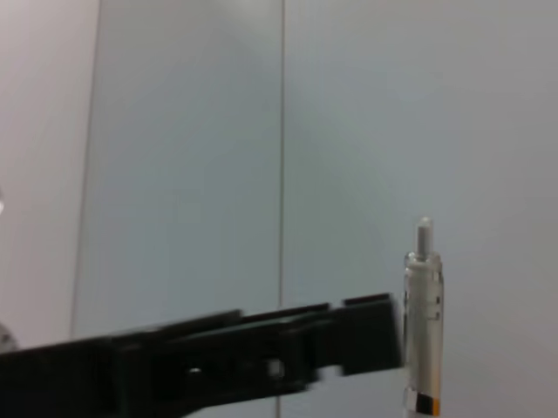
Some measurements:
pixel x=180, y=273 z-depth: 657 mm.
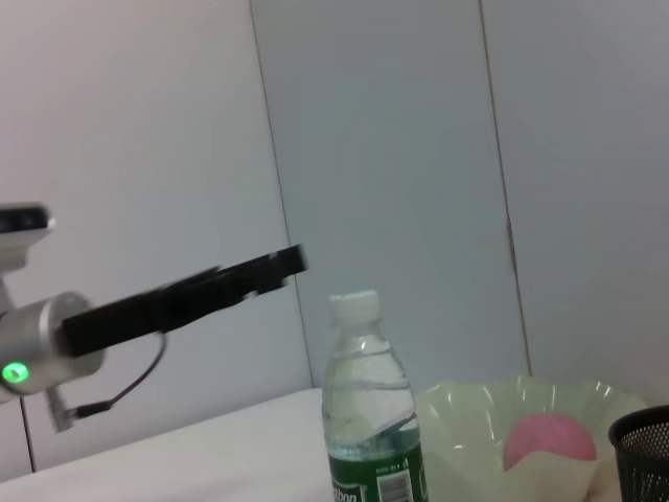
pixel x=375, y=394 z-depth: 382 mm.
